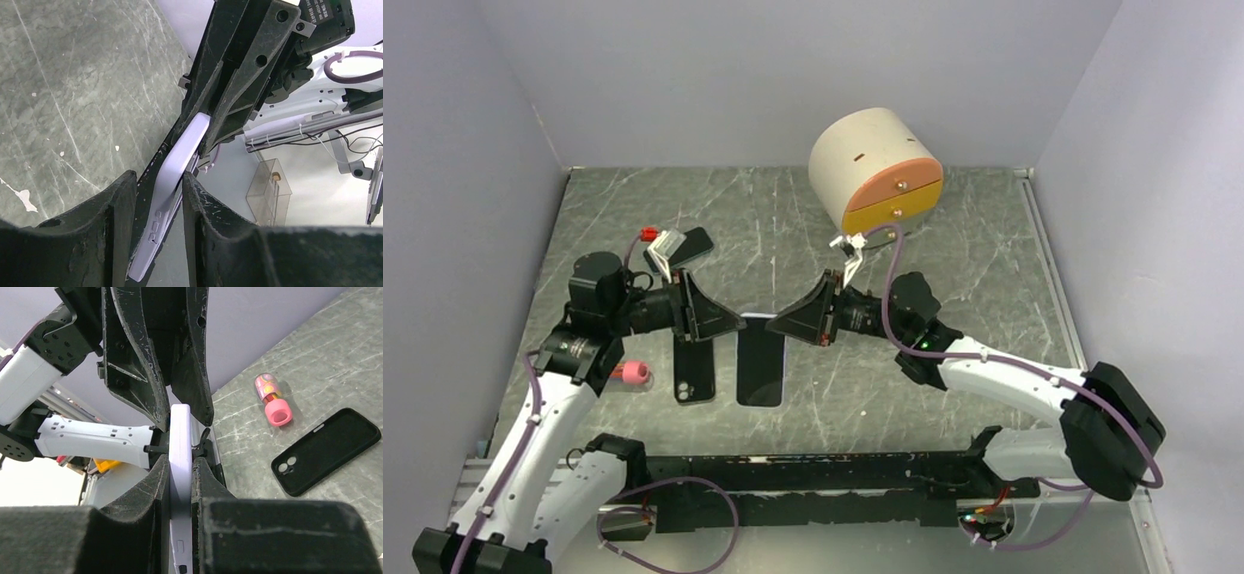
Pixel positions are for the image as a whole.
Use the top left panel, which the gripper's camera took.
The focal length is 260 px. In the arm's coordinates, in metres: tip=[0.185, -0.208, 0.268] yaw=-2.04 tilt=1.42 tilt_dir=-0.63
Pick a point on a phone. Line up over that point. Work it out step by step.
Phone: pixel (179, 158)
Spot straight below the gripper: (158, 175)
Gap right in the image ≈ -0.001 m
Gap up in the image ≈ 0.005 m
Image right, in the arm's axes = (cos(yaw), sin(yaw)) = (cos(-2.04), sin(-2.04)) = (-0.452, -0.892)
Image up, in the arm's axes = (-sin(yaw), cos(yaw)) = (0.892, -0.452)
Move = gap right × image right + gap up × image up = -0.001 × (-0.452, -0.892) + 0.005 × (0.892, -0.452) = (0.005, -0.001) m
Goal = tip + move = (0.185, -0.208) + (0.005, -0.001) = (0.190, -0.209) m
Distance to move = √(0.005² + (-0.001)²) = 0.005 m
Already lined up (within 0.02 m)? 0.005 < 0.02, so yes
